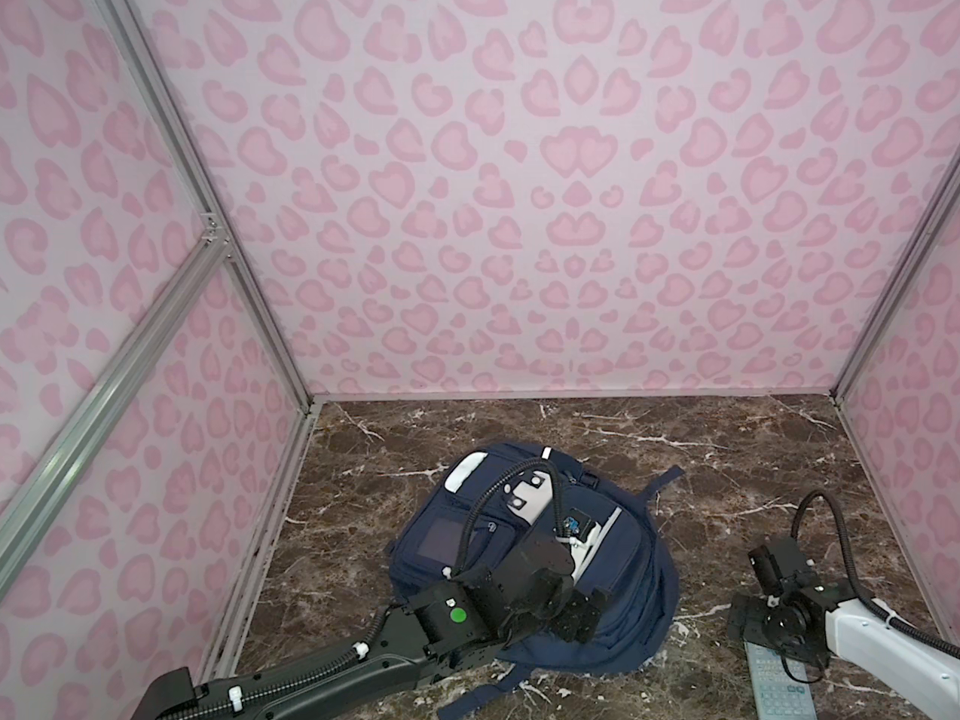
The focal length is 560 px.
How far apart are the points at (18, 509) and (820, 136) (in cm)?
115.3
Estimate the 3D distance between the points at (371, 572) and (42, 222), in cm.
63.8
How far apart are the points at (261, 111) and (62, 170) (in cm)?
27.9
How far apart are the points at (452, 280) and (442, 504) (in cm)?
42.1
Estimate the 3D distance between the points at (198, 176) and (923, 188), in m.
1.161
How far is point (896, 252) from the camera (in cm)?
101.3
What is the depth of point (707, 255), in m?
1.024
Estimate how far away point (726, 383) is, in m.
1.258
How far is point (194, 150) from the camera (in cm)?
85.2
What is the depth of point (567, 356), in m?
1.191
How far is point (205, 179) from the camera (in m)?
0.882
